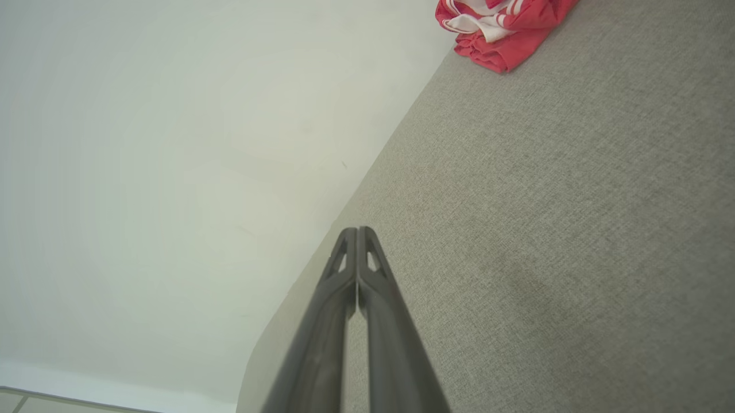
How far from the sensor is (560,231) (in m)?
0.156

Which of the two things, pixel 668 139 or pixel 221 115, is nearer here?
pixel 668 139

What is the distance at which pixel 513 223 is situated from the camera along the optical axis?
0.601ft

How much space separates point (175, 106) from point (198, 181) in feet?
0.500

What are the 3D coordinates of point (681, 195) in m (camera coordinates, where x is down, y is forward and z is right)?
(-0.014, 0.117, 0.136)

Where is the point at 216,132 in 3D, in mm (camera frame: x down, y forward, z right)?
(-189, 555, -304)

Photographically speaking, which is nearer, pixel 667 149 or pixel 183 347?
pixel 667 149

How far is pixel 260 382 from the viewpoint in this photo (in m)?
0.473

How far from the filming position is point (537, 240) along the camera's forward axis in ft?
0.541

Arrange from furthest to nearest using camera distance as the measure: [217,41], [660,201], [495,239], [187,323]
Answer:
[187,323] → [217,41] → [495,239] → [660,201]

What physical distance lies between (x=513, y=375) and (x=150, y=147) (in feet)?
2.315

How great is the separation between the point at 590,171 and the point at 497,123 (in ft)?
0.339

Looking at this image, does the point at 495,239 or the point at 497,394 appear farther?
the point at 495,239

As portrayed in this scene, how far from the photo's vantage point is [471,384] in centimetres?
16.7

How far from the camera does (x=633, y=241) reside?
126 millimetres

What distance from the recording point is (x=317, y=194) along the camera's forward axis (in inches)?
25.28

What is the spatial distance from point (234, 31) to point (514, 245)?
558 mm

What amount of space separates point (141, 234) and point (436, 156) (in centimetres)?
72.1

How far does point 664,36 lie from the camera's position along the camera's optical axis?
14.4 cm

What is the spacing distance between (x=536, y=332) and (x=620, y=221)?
6.9 cm

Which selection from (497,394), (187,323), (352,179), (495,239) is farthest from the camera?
(187,323)

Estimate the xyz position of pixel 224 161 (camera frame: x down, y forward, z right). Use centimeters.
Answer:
(-13.9, 58.6, -30.2)

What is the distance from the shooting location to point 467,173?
0.815 ft
